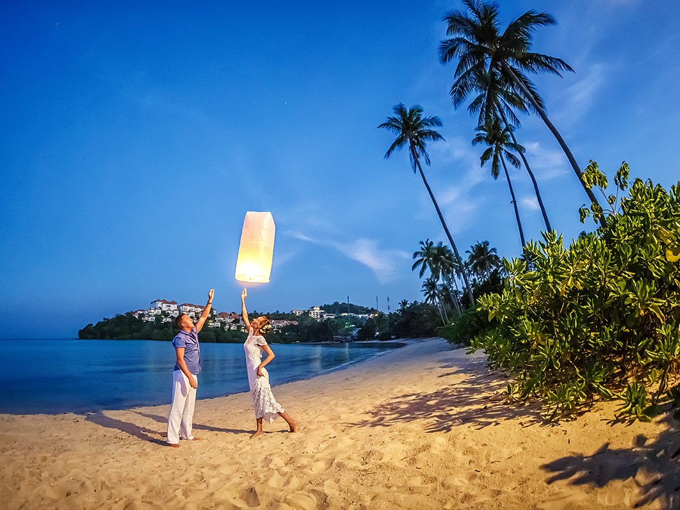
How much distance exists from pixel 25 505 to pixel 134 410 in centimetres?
584

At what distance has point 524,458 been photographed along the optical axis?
2.98 m

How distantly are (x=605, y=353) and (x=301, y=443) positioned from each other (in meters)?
3.30

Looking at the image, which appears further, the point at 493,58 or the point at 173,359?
the point at 173,359

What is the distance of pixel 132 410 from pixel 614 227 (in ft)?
31.8

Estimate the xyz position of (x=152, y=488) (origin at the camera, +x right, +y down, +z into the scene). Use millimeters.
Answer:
(-1719, 2140, 3370)

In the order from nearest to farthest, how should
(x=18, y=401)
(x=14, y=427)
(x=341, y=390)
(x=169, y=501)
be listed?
1. (x=169, y=501)
2. (x=14, y=427)
3. (x=341, y=390)
4. (x=18, y=401)

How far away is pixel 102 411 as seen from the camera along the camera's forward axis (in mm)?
8434

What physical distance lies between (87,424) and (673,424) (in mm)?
8258

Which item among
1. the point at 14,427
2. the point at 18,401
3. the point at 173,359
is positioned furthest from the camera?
the point at 173,359

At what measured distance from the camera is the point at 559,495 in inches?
96.3

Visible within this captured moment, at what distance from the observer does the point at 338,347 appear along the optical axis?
212ft

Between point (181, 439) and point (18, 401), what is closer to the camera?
point (181, 439)

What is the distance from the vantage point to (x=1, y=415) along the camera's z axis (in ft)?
24.6

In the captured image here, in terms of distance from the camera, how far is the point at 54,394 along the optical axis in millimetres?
12642

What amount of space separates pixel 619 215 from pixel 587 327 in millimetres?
1253

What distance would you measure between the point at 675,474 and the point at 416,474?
1.64 m

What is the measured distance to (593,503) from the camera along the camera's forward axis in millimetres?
2305

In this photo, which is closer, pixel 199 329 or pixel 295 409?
pixel 199 329

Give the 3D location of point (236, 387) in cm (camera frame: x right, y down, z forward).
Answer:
(-387, 491, 1378)

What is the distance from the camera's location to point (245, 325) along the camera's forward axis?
5.49 metres

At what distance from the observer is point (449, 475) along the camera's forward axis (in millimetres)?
2949

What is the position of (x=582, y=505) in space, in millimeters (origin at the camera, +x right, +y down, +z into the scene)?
(1449, 1500, 2308)
